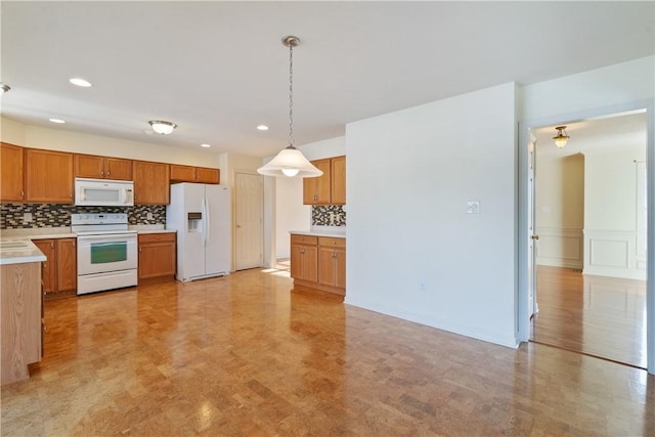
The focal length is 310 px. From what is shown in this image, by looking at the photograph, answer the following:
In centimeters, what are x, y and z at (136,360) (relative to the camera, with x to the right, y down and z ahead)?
(-160, 119, 257)

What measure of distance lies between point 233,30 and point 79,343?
310 cm

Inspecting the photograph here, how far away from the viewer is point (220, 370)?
2.41m

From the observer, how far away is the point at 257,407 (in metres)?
1.96

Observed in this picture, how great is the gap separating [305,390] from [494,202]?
2.38 m

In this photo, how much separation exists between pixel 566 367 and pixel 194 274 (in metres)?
5.28

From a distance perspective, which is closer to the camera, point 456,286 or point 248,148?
point 456,286

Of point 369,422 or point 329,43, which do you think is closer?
point 369,422

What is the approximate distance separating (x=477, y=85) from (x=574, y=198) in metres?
5.49

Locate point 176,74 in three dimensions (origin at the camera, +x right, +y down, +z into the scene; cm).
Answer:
(-133, -128, 271)

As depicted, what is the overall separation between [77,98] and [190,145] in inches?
94.3

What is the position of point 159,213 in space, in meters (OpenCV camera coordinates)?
(-3.18, -0.10, 5.80)

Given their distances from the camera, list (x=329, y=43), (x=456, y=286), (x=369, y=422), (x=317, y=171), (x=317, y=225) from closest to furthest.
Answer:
(x=369, y=422) → (x=329, y=43) → (x=317, y=171) → (x=456, y=286) → (x=317, y=225)

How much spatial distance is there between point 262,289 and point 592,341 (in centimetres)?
413

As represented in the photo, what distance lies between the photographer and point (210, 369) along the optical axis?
243cm

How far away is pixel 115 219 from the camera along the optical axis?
16.9ft

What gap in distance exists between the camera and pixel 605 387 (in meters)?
2.20

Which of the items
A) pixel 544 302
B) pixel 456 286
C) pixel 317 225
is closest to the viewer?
pixel 456 286

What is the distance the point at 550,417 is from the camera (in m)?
1.88

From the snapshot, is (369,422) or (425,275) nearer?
(369,422)

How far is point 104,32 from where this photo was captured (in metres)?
2.08

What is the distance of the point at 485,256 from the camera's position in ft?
9.95

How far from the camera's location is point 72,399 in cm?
204
